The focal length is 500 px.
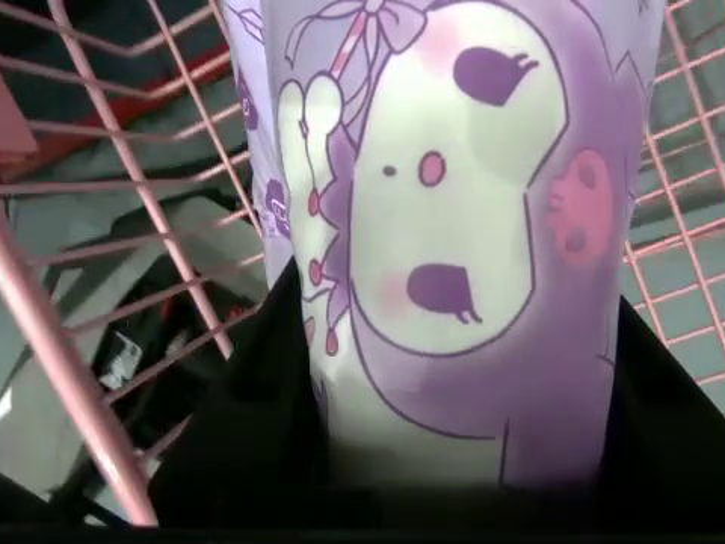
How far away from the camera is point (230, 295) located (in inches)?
26.83

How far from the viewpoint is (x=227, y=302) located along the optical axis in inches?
27.07

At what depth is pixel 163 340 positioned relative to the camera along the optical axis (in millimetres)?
762

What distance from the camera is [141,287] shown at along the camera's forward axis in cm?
73.4

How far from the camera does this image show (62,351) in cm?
13.6

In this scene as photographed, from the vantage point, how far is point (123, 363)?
0.800 metres

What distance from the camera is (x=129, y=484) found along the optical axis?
0.460 feet

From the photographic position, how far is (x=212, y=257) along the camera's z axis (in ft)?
2.261

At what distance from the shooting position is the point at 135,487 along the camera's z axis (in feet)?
0.463
